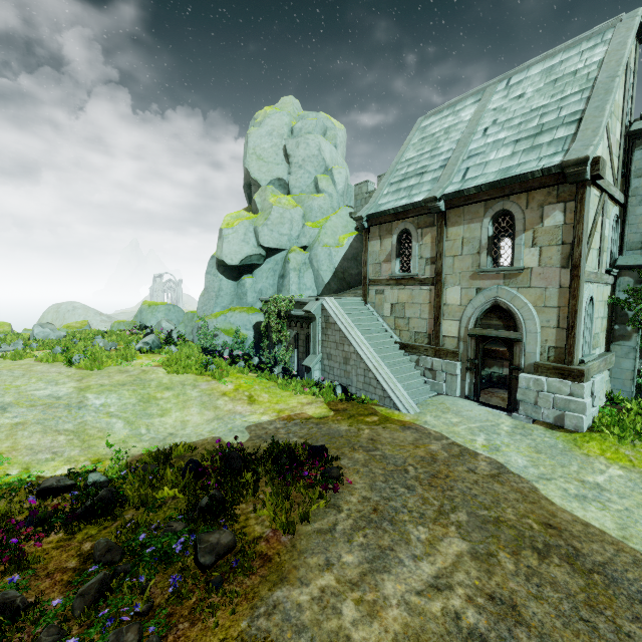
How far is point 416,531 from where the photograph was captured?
545cm

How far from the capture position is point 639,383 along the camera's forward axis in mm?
11164

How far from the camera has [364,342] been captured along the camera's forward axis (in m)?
12.8

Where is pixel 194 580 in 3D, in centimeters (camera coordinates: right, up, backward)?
(-176, -359, -445)

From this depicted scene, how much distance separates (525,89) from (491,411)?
484 inches

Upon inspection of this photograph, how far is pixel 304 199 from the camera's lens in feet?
72.2

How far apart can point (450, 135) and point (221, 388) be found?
14.5 meters

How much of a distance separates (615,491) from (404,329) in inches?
328

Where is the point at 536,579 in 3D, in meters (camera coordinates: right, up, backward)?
(3.10, -3.72, -4.63)

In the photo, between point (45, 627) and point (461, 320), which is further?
point (461, 320)

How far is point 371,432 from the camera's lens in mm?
9312

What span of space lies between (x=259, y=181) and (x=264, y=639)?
24379 millimetres

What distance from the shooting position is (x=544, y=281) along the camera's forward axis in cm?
975

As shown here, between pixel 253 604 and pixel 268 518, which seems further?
pixel 268 518

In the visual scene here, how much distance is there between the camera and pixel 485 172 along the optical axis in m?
11.3

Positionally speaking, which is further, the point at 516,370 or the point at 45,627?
the point at 516,370

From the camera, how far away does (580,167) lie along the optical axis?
8.49m

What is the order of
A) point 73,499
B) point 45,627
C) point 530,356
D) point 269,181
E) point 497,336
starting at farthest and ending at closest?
point 269,181
point 497,336
point 530,356
point 73,499
point 45,627

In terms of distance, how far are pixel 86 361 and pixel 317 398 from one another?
9.14 metres

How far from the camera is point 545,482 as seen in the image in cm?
689

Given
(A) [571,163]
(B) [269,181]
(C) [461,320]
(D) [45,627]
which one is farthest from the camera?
(B) [269,181]

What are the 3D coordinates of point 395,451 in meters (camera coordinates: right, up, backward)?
(1.91, -3.34, -8.19)

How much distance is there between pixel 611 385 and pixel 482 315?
17.7 feet
